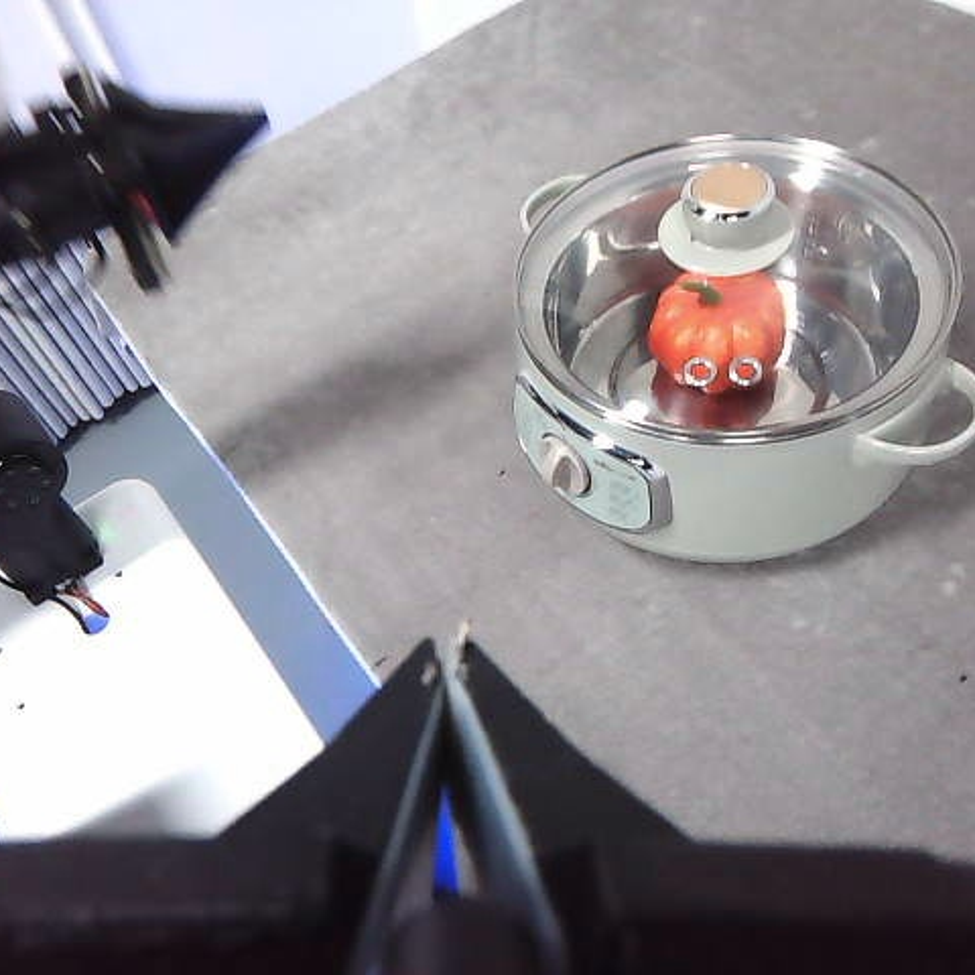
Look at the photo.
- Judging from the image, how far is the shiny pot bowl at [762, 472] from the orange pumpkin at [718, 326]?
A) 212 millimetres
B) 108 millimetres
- B)
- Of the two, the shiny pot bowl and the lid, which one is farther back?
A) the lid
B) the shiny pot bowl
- A)
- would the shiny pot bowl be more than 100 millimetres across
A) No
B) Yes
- B)
